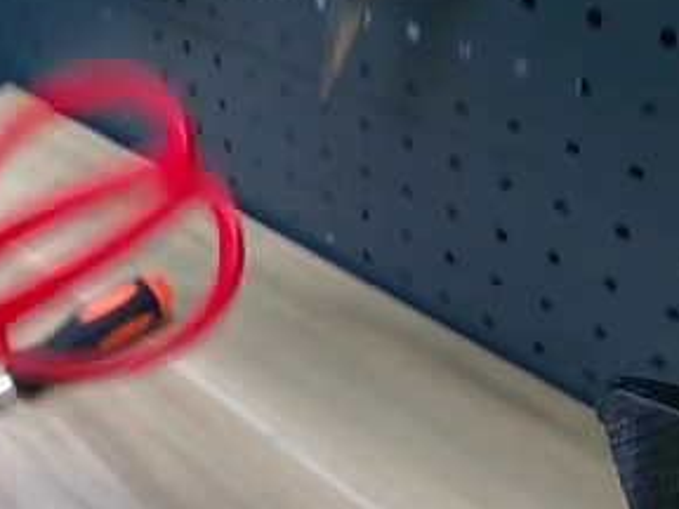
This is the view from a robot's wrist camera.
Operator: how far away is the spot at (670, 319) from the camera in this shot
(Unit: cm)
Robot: approximately 34.8 cm
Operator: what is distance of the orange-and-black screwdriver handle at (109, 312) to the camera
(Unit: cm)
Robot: approximately 42.0 cm
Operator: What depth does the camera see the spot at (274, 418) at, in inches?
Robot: approximately 15.5 in
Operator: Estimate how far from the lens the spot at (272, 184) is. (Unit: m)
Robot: approximately 0.482 m
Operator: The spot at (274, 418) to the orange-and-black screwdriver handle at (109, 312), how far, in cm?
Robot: approximately 9.4 cm
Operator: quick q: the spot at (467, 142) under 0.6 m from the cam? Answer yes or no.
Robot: yes
